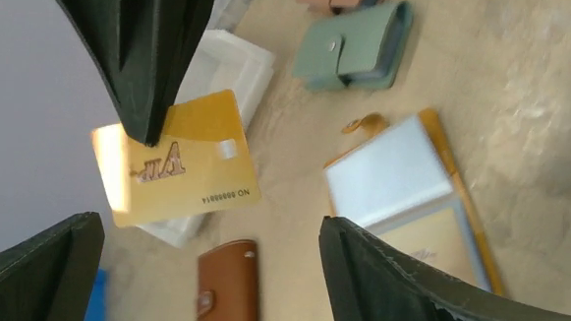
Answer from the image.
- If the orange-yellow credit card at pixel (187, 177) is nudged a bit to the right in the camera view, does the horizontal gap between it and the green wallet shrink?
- Yes
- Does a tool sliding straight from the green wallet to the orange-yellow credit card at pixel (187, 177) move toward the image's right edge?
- No
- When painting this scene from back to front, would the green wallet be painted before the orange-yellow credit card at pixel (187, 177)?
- Yes
